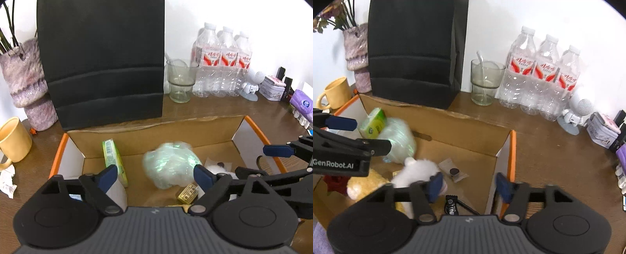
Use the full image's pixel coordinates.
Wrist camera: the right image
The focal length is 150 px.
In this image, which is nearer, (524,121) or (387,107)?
(387,107)

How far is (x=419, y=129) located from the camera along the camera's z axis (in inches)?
10.40

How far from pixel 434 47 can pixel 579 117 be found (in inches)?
16.51

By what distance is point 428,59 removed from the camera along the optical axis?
271 mm

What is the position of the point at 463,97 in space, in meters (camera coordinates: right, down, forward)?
(-0.019, -0.123, 0.401)

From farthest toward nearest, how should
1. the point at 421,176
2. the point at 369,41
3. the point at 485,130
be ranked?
the point at 369,41 → the point at 485,130 → the point at 421,176

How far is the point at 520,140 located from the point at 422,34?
31.4 centimetres

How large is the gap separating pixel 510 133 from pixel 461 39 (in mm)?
253

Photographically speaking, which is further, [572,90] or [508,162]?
[572,90]

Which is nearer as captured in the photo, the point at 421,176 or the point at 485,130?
the point at 421,176

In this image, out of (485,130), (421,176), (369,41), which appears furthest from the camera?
(369,41)

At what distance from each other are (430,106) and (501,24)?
0.284 meters

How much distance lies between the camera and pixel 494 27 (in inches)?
11.21

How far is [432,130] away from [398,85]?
0.628ft

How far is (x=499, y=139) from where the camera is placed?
0.747 feet

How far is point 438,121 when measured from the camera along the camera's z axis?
0.236 metres

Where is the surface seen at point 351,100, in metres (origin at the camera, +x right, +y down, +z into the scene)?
(-0.254, -0.086, 0.224)

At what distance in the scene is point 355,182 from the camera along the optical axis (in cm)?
13.5

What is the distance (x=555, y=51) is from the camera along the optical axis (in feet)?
0.847

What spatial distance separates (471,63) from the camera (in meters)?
0.331

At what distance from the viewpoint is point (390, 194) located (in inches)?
2.82

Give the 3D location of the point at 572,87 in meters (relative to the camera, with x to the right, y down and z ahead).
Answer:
(0.263, -0.136, 0.286)
